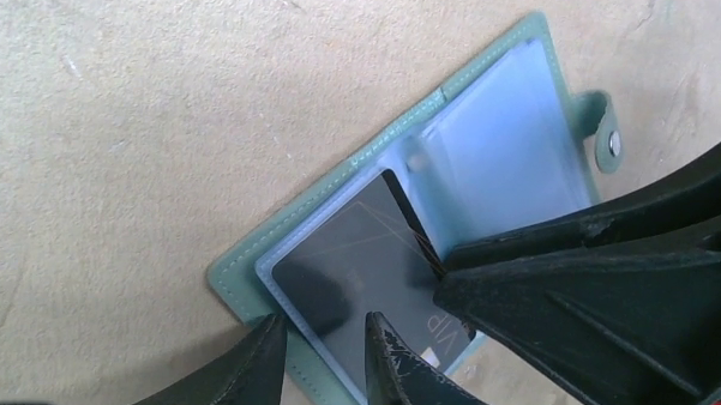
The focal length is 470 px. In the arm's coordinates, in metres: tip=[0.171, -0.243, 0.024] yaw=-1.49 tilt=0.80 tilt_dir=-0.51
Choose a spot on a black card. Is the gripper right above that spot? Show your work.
Black card: pixel (370, 259)
Where the gripper would land: (313, 315)
Error right in the picture ≈ 0.022 m
Error up in the picture ≈ 0.016 m
Picture right, in the arm's axes = (cos(yaw), sin(yaw)) = (cos(-1.49), sin(-1.49)) = (0.081, -0.997)
Picture up, in the arm's axes = (-sin(yaw), cos(yaw)) = (0.997, 0.081)
Move = error right * picture right + error up * picture up = 0.022 * (0.081, -0.997) + 0.016 * (0.997, 0.081) = (0.018, -0.021) m
Goal = tip + move = (0.171, -0.243) + (0.018, -0.021) = (0.189, -0.264) m
Distance to move = sqrt(0.018^2 + (-0.021)^2) = 0.028 m
Lined up (within 0.02 m)? 0.028 >= 0.02, so no
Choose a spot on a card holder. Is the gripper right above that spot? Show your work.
Card holder: pixel (466, 199)
Where the gripper would land: (313, 315)
Error right in the picture ≈ 0.067 m
Error up in the picture ≈ 0.036 m
Picture right, in the arm's axes = (cos(yaw), sin(yaw)) = (cos(-1.49), sin(-1.49)) = (0.081, -0.997)
Picture up, in the arm's axes = (-sin(yaw), cos(yaw)) = (0.997, 0.081)
Move = error right * picture right + error up * picture up = 0.067 * (0.081, -0.997) + 0.036 * (0.997, 0.081) = (0.041, -0.064) m
Goal = tip + move = (0.171, -0.243) + (0.041, -0.064) = (0.212, -0.307) m
Distance to move = sqrt(0.041^2 + (-0.064)^2) = 0.076 m
Lined up (within 0.02 m)? 0.076 >= 0.02, so no
